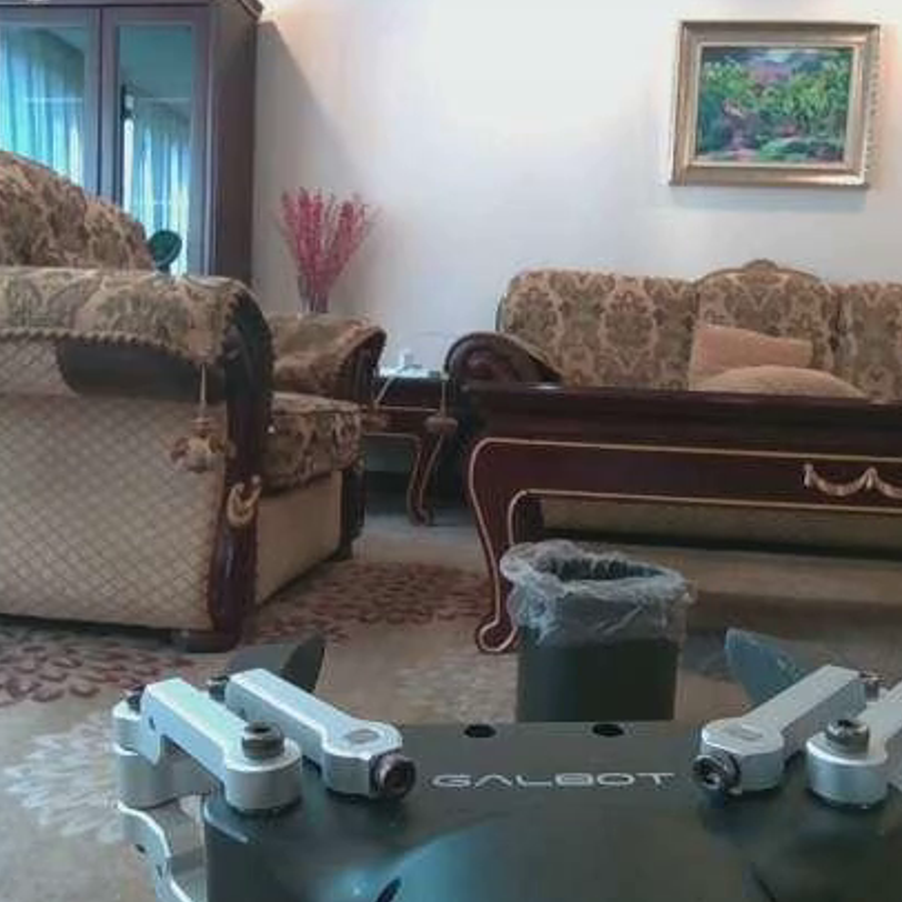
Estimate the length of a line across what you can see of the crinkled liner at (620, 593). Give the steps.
Actual size ≈ 23.9 cm
Endpoints: (512, 593), (694, 593)
Size in the image = 694 - 512 = 182 px
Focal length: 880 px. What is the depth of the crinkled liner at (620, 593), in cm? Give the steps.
Distance = focal length × actual size / size in the image = 880 × 23.9 / 182 = 115.6 cm
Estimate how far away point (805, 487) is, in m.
1.581
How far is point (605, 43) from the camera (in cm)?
363.3
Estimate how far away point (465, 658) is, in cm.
162.3
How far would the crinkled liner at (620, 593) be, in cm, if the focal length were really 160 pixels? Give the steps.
Distance = focal length × actual size / size in the image = 160 × 23.9 / 182 = 21.0 cm
